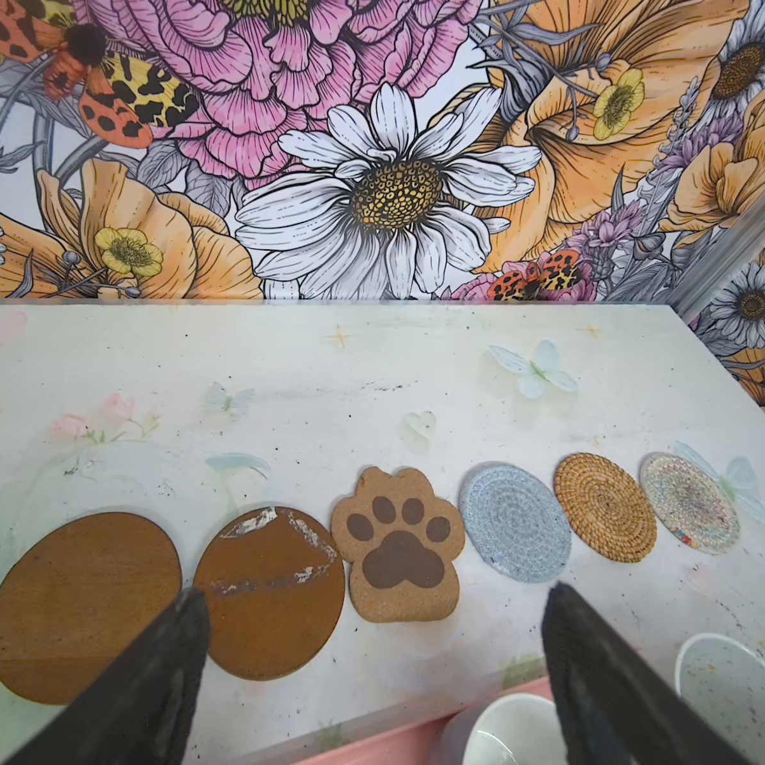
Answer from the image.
> Should an alarm that triggers when the scuffed brown disc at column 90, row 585 is left of the gripper in the camera view stay silent? Return JSON.
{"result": "no"}
> If the camera turned toward the scuffed brown disc and badly overshot, from which edge of the view would the scuffed brown disc leave, left or right? Return JSON.
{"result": "right"}
> Sorting the image centre and the pale woven coaster at column 608, row 511 by x ascending, which comes first, the centre or the object? Return JSON.
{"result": "the centre"}
